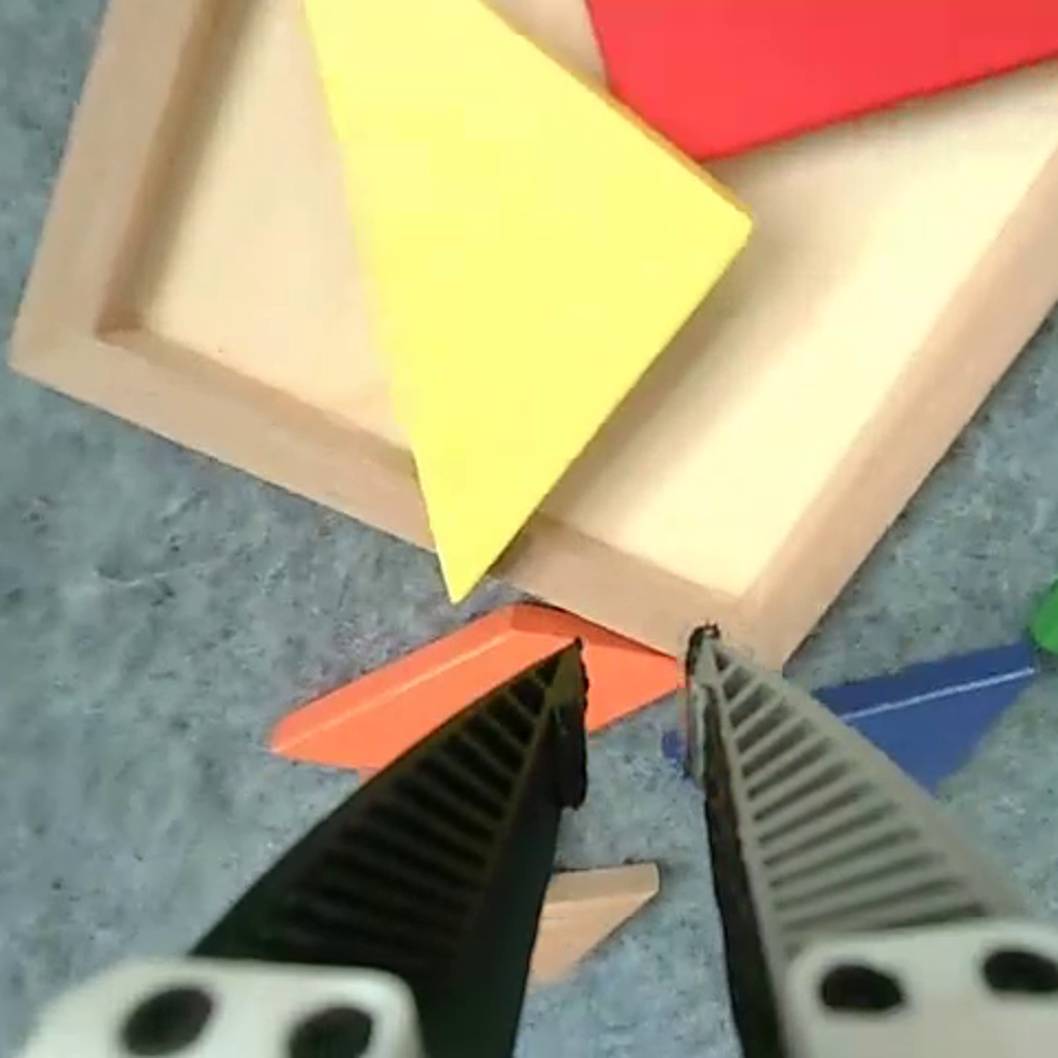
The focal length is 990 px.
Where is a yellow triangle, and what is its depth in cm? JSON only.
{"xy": [521, 245], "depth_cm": 12.2}
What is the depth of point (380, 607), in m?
0.166
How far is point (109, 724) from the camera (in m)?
0.175
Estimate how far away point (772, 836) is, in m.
0.092
